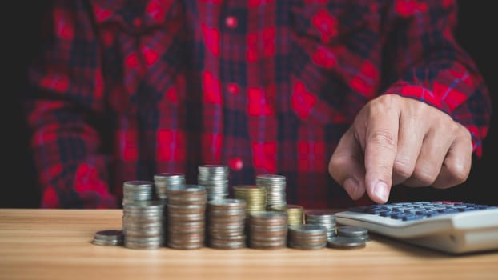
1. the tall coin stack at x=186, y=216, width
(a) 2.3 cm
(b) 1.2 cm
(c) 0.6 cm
(a) 2.3 cm
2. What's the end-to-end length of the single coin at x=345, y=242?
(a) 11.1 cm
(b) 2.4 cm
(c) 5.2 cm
(b) 2.4 cm
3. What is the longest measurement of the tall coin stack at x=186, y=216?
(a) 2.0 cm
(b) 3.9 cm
(b) 3.9 cm
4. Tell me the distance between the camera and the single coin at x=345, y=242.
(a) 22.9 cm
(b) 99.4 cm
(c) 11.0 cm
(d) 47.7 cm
(d) 47.7 cm
